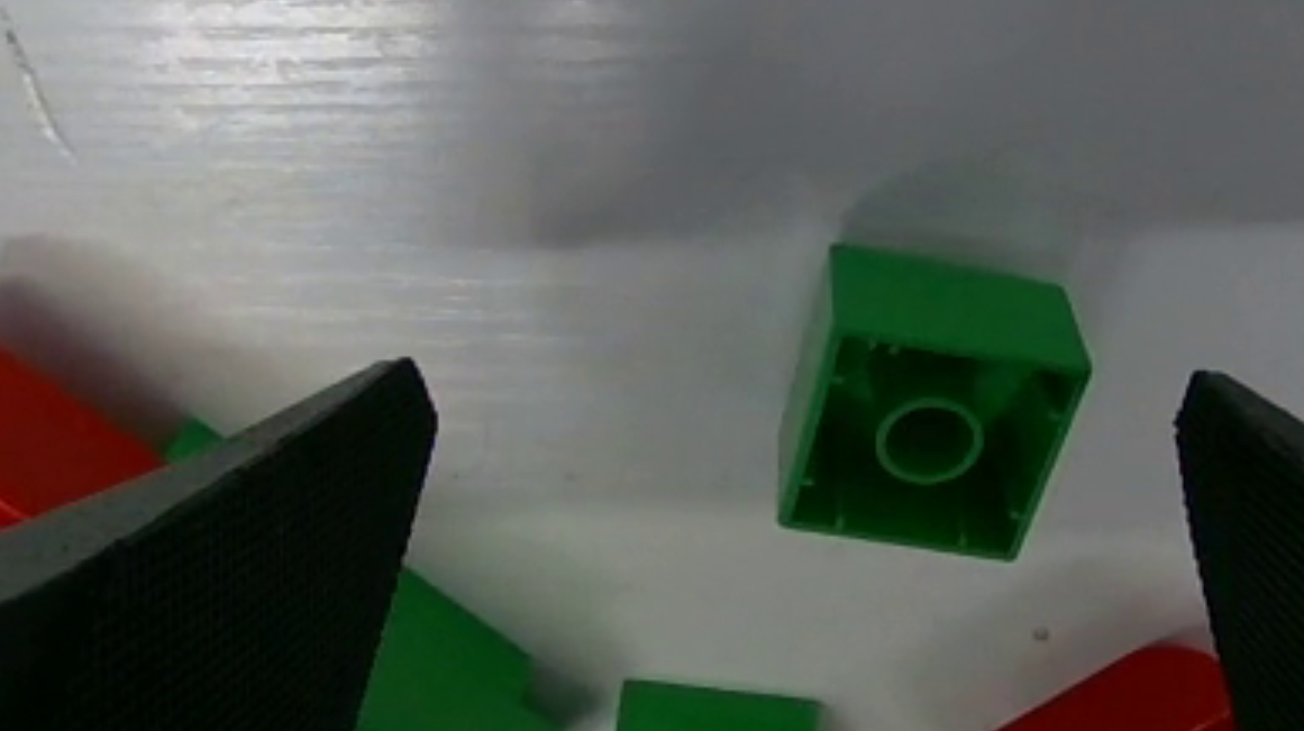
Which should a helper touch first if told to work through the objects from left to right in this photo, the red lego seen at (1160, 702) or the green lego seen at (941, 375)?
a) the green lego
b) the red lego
a
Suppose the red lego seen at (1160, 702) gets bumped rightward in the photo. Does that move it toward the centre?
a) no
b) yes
a
